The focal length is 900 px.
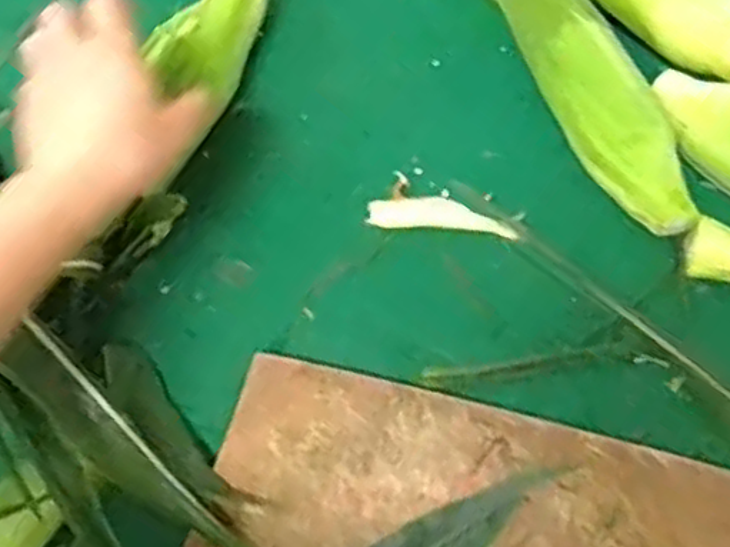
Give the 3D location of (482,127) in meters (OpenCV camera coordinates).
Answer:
(0.077, -0.095, 0.580)

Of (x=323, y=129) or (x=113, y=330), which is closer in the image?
(x=113, y=330)

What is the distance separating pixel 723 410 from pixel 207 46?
377mm

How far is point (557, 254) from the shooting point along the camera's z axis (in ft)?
1.776

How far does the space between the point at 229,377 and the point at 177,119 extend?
0.494ft

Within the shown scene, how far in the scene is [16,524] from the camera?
1.622 ft

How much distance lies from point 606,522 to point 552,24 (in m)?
0.303

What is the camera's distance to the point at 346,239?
55.8 centimetres

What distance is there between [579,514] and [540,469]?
3.0 cm

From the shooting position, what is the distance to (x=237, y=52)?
1.878 feet

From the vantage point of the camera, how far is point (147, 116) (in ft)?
1.460

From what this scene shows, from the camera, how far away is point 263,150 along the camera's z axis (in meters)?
0.585

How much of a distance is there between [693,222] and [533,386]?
0.137 meters

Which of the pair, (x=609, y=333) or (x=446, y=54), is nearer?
(x=609, y=333)

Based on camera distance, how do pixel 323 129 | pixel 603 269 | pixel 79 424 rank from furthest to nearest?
pixel 323 129 → pixel 603 269 → pixel 79 424

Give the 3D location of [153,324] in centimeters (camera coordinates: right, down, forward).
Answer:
(-12.3, 2.9, 54.0)

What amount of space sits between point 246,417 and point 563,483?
0.177 m

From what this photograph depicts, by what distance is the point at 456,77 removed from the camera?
0.595 m

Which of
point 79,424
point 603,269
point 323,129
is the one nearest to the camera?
point 79,424

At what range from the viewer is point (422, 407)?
1.644ft

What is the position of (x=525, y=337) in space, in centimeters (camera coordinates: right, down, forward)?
(9.4, 3.8, 52.4)

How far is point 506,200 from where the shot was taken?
55.7 centimetres
